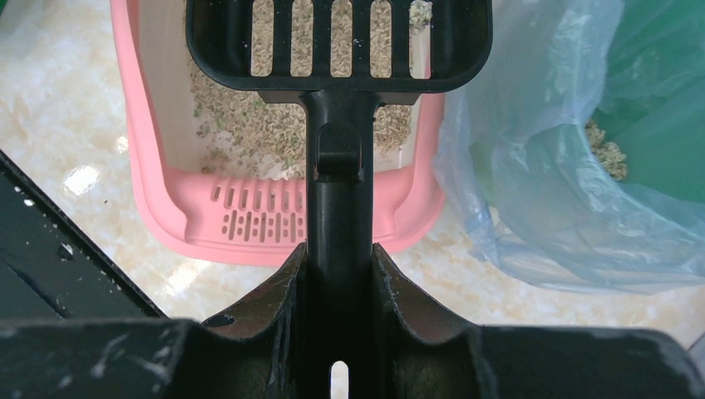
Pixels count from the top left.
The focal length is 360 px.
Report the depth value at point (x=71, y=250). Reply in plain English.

Approximately 38.3 centimetres.

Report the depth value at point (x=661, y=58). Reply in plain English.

Approximately 30.0 centimetres.

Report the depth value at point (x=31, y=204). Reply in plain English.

Approximately 38.0 centimetres.

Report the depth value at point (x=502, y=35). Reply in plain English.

Approximately 18.9 centimetres.

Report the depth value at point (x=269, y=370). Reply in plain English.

Approximately 6.0 centimetres.

